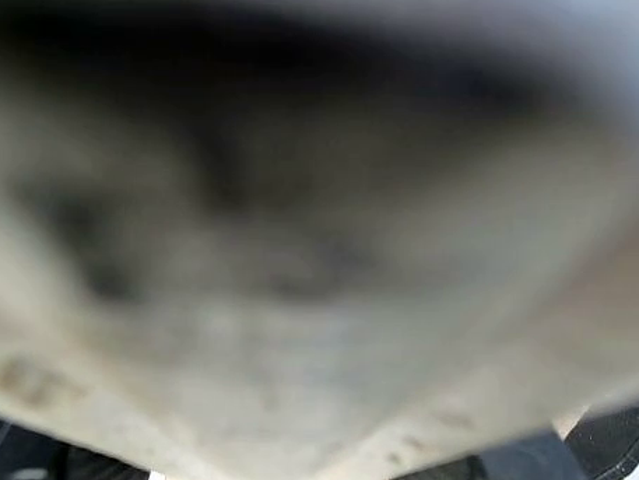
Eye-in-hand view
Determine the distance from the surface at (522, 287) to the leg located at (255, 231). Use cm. 3.3
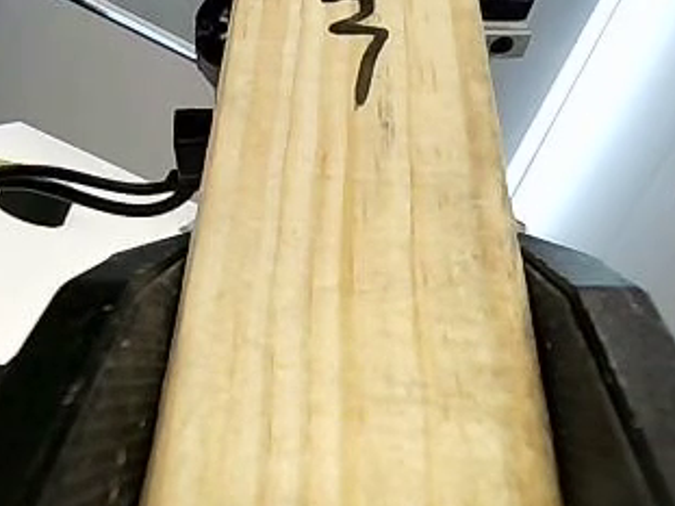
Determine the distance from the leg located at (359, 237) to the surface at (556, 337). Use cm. 2.5
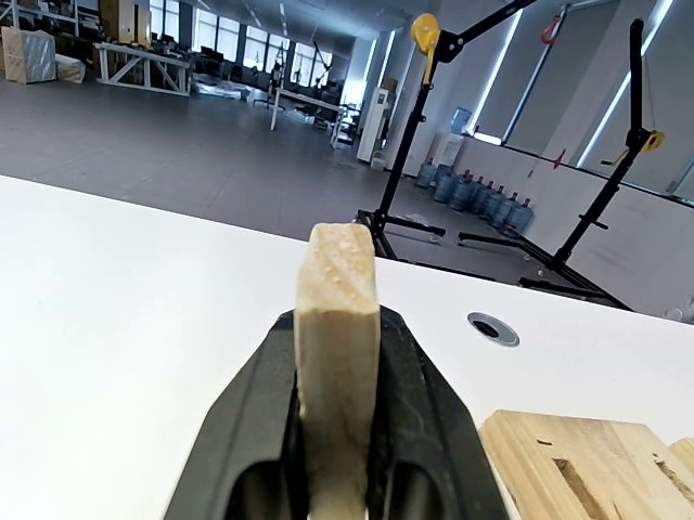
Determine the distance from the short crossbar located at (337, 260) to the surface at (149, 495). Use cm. 15.6
